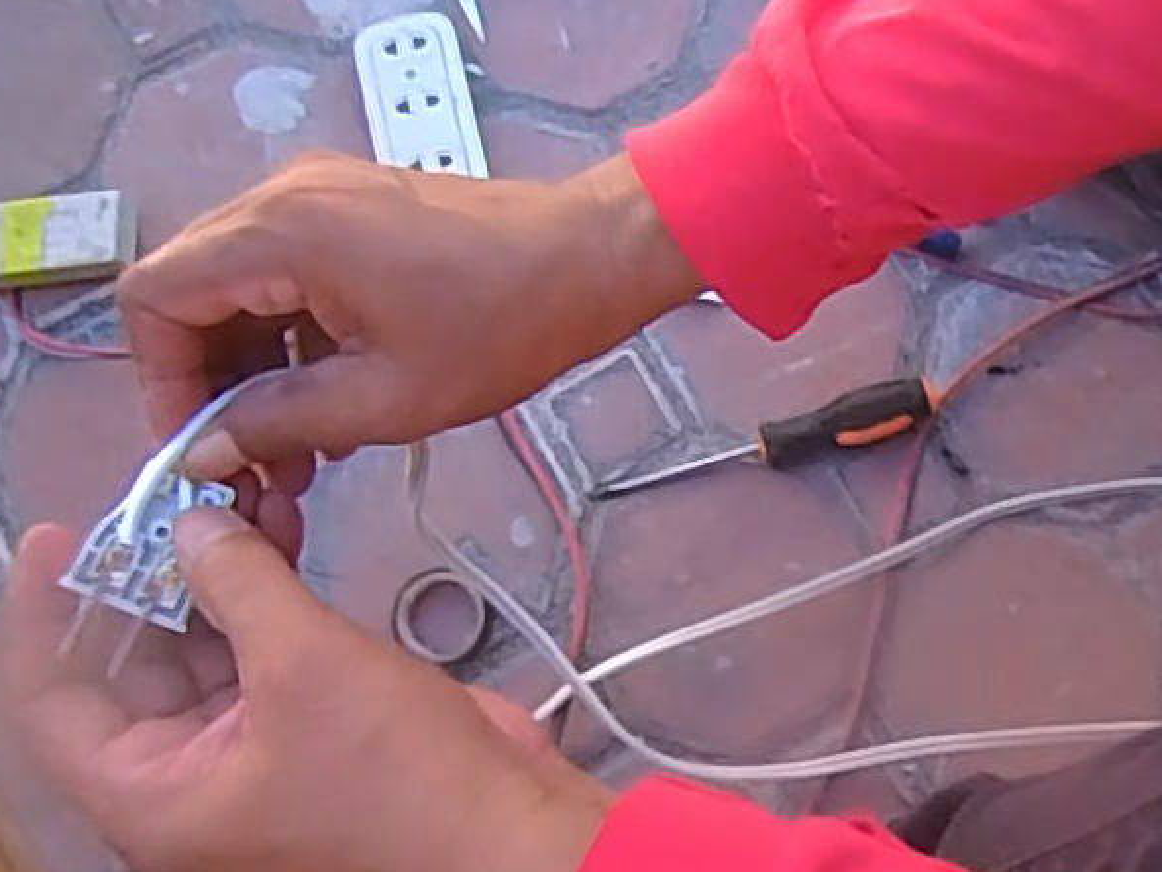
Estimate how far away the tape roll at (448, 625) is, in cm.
62.9
